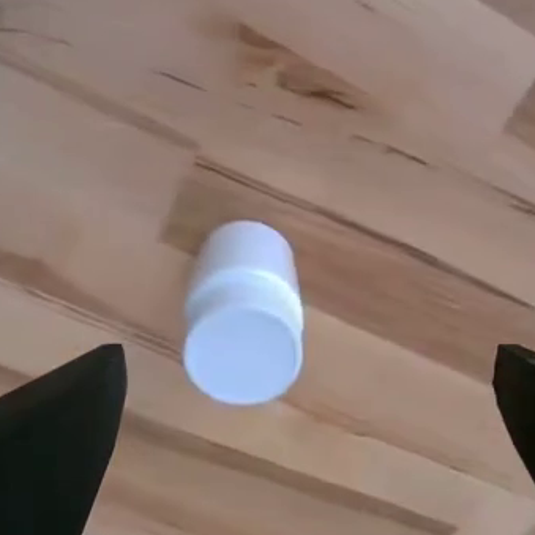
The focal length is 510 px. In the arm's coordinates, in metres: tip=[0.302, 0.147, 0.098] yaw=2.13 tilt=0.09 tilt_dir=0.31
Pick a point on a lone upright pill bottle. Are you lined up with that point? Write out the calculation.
Lone upright pill bottle: at (240, 313)
Spot straight below the gripper: (303, 204)
Error right in the picture ≈ -0.020 m
Error up in the picture ≈ -0.010 m
Picture right, in the arm's axes = (cos(yaw), sin(yaw)) = (cos(2.13), sin(2.13)) = (-0.531, 0.848)
Picture up, in the arm's axes = (-sin(yaw), cos(yaw)) = (-0.848, -0.531)
Move = error right × picture right + error up × picture up = -0.020 × (-0.531, 0.848) + (-0.010) × (-0.848, -0.531) = (0.019, -0.012) m
New position = tip + move = (0.302, 0.147) + (0.019, -0.012) = (0.321, 0.135) m
Distance to move = √(0.019² + (-0.012)²) = 0.022 m
Lined up (within 0.02 m)? 0.022 ≥ 0.02, so no
